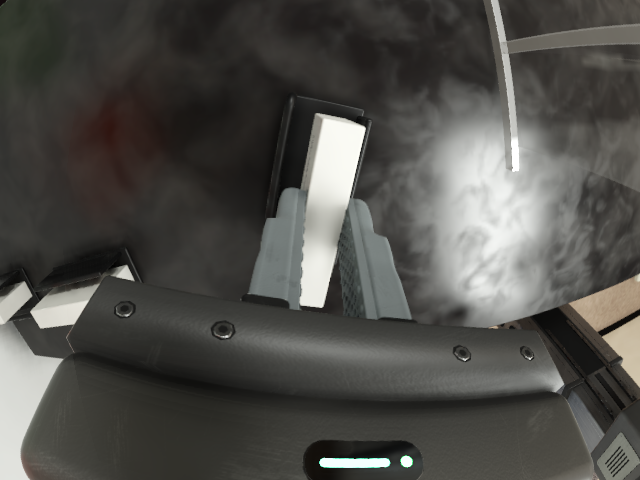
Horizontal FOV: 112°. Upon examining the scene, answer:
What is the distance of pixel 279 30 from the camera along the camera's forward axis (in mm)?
176

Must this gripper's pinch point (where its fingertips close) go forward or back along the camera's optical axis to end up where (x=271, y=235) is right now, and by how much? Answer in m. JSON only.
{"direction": "back", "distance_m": 0.043}

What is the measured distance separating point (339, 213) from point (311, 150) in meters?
0.04

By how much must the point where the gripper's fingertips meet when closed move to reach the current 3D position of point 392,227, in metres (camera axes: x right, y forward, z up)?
(0.052, 0.082, -0.004)

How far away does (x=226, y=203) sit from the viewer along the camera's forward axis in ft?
0.73

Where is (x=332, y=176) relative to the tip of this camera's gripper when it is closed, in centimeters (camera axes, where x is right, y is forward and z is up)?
(0.4, -1.8, 1.3)

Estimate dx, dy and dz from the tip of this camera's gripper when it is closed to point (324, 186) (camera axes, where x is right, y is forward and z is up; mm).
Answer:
(1, -17, 9)

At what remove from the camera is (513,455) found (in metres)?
0.04

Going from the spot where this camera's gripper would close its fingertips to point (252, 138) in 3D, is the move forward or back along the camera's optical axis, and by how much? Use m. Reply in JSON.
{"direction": "forward", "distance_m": 0.052}

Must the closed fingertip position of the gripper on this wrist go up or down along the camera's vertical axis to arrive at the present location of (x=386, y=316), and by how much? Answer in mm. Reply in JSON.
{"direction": "down", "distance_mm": 34}

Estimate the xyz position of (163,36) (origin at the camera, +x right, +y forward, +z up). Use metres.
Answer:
(-0.104, 0.171, 0.135)

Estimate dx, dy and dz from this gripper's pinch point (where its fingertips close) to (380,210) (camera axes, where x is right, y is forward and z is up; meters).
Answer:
(0.042, 0.076, 0.008)

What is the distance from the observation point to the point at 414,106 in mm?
199

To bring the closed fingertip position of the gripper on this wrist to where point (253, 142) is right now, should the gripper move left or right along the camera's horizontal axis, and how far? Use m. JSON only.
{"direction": "left", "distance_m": 0.045}

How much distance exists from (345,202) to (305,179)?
32 mm

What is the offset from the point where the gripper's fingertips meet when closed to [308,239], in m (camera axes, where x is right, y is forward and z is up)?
(-0.006, -0.007, -0.013)

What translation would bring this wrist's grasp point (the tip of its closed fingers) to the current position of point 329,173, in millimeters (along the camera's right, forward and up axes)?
(3, -19, 14)

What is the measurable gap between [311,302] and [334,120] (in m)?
0.09

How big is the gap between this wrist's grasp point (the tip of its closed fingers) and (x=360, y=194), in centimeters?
7.8

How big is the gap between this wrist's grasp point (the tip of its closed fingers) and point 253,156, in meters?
0.08
